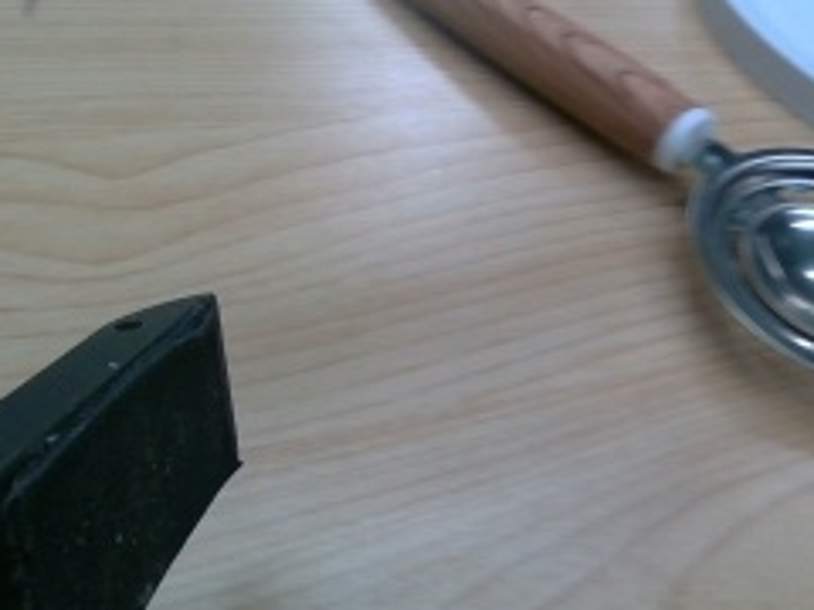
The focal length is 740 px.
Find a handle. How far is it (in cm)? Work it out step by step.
Location: (537, 45)
Edge pixels: (514, 77), (555, 15)
Span in the image = √((555 - 514)² + (77 - 15)²) = 74 px
True span ≈ 1.9 cm
Distance = focal length × true span / span in the image = 740 × 1.9 / 74 = 19.0 cm
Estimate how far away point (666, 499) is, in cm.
13.4
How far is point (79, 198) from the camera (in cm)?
15.4
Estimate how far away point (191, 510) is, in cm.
8.0
